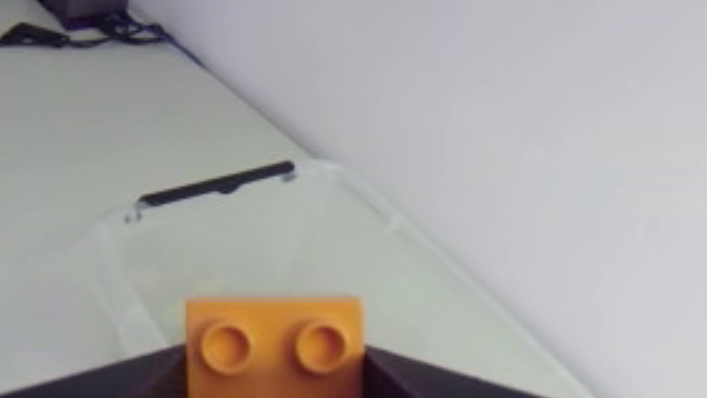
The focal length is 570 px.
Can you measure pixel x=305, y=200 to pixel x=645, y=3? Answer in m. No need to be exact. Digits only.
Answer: 0.33
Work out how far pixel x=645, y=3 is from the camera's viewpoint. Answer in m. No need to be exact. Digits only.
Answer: 0.42
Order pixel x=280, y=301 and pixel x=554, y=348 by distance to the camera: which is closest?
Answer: pixel x=280, y=301
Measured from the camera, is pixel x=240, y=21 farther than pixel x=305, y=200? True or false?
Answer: True
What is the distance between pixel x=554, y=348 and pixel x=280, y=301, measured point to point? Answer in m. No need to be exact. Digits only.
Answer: 0.54
